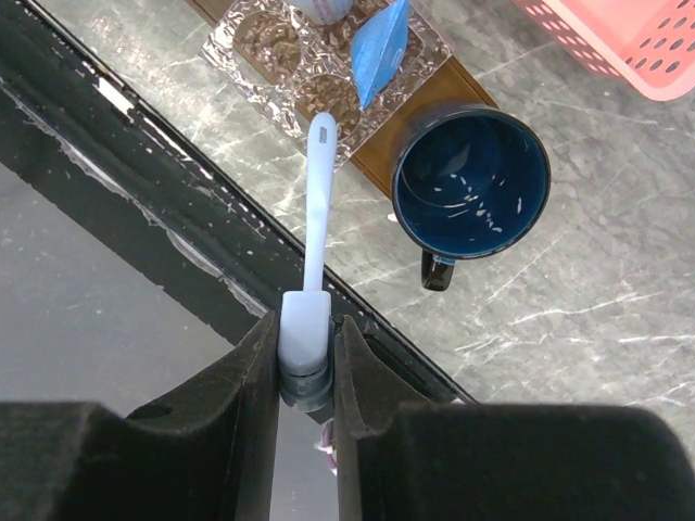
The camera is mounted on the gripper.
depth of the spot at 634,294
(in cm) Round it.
Approximately 43cm.
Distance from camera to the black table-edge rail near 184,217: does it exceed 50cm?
no
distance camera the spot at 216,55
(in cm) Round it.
25cm or so.
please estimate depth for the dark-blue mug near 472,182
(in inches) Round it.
Close to 14in.
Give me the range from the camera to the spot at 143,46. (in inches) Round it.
Roughly 14in.
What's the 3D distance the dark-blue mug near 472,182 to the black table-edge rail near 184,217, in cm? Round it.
Around 24cm, point to point.
